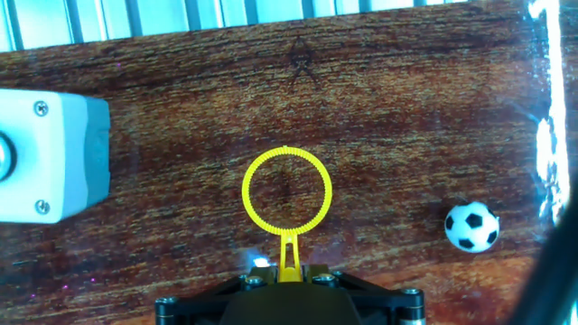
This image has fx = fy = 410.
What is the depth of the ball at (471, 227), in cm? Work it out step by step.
Actual span ≈ 3.3 cm
Edge pixels: (471, 203), (471, 252)
Span in the image = 252 − 203 = 49 px
Distance = focal length × actual span / span in the image = 410 × 3.3 / 49 = 27.6 cm
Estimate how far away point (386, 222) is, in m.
0.305
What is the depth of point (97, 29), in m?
0.274
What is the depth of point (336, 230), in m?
0.303
